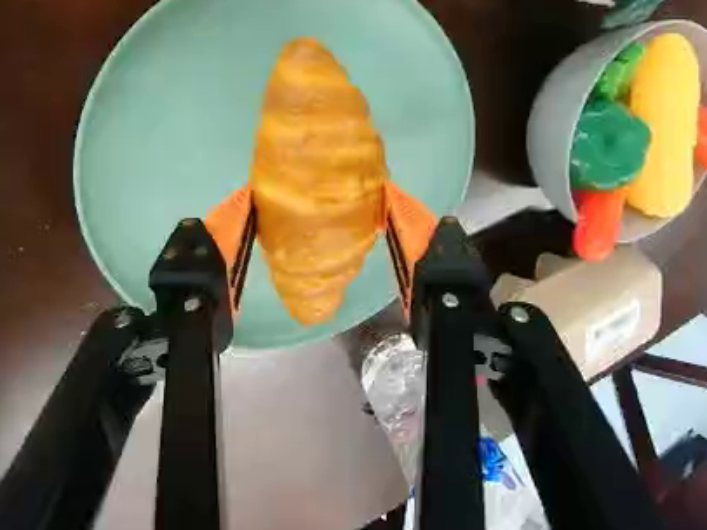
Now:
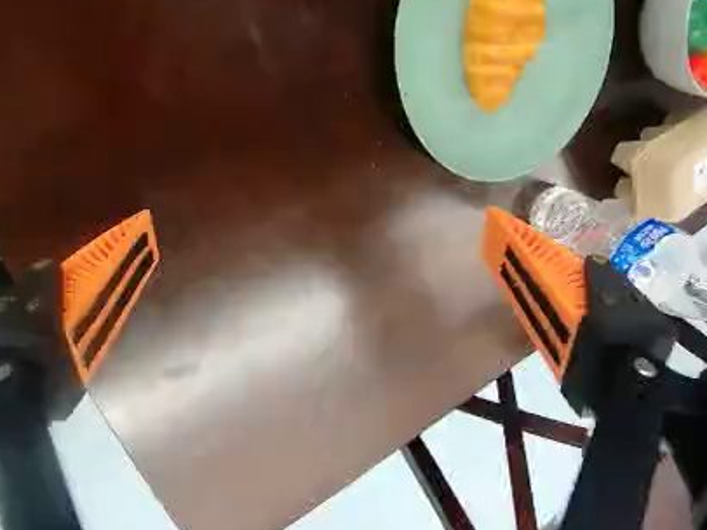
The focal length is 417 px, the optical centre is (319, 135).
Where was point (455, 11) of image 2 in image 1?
[205, 131]
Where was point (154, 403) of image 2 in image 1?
out of view
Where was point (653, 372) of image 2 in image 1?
on the gripper
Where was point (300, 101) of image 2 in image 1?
out of view
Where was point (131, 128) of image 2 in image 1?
out of view
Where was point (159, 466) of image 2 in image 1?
out of view
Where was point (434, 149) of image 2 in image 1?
hidden
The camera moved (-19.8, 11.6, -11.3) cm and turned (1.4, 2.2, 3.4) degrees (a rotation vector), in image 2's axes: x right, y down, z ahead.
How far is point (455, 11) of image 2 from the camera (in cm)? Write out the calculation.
Same point in image 1: (205, 131)
Lens distortion: small
Corrected for the turn = (205, 131) rotated by (-1.4, -2.2, -3.4) degrees = (188, 149)
Disparity in x = 188 − 455 = -267 px
Pixels from centre = 188 − 319 = -131 px
Depth = (focal length × move right − pixels from centre × move ahead) ÷ disparity = (417 × (-19.8) − (-131) × (-11.3)) ÷ (-267) = (-8256.6 − 1480.3) ÷ (-267) = -9736.9 ÷ (-267) = 36.5 cm
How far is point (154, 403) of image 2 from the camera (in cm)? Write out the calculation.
Same point in image 1: out of view, so can't triangulate
Depth ≈ 32.4 cm
